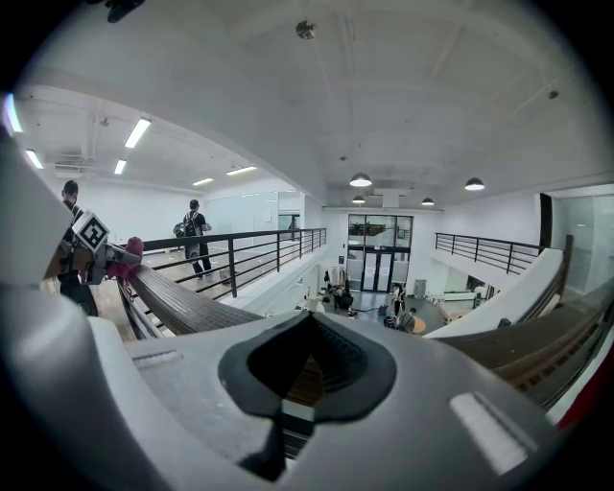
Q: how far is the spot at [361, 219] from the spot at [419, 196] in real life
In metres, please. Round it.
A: 3.2
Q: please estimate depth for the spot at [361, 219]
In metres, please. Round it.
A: 7.4
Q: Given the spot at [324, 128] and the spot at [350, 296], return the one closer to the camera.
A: spot at [324, 128]
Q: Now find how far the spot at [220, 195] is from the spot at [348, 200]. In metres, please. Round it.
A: 6.1
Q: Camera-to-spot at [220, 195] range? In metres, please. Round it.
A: 5.7
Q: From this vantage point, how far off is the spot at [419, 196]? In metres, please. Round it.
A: 6.0
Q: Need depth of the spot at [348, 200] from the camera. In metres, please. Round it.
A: 7.1
